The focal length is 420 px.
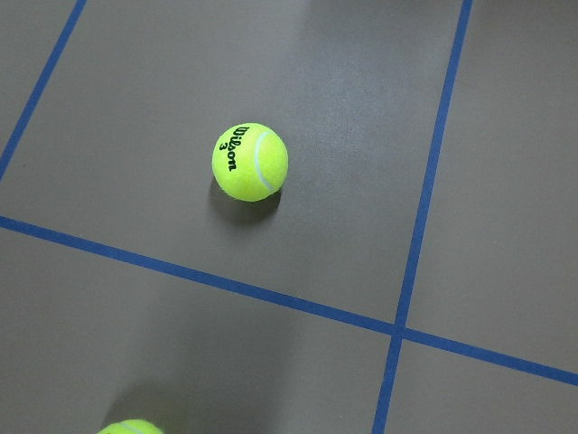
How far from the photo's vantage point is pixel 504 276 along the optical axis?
391 millimetres

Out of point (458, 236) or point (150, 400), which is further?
point (458, 236)

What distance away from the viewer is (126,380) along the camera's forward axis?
14.23 inches

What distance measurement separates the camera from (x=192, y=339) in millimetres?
371

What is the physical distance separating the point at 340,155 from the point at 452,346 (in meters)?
0.206

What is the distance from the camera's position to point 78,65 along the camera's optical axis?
430mm

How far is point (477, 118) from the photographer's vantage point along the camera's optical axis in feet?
1.403

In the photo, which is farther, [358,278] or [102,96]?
[102,96]

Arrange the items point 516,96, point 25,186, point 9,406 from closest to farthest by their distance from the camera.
point 9,406 < point 25,186 < point 516,96

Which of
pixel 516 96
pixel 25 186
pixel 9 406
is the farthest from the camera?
pixel 516 96

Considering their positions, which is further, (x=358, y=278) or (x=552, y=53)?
(x=552, y=53)

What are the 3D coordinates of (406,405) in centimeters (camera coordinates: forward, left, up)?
(36.2, -10.2, -16.5)

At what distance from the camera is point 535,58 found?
0.446m

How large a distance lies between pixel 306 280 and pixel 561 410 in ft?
0.822

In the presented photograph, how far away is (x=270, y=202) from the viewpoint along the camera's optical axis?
40.1 cm

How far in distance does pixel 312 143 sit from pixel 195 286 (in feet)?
0.584

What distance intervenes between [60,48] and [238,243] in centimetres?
28.1

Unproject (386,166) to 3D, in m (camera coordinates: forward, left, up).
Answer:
(0.413, -0.096, 0.048)

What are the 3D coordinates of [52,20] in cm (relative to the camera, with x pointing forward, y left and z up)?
(44.1, 25.2, 20.8)

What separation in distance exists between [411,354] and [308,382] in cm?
9.5

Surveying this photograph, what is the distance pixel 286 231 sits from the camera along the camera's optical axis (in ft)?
1.296

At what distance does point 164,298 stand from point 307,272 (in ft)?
0.433

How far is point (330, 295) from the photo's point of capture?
1.255 feet
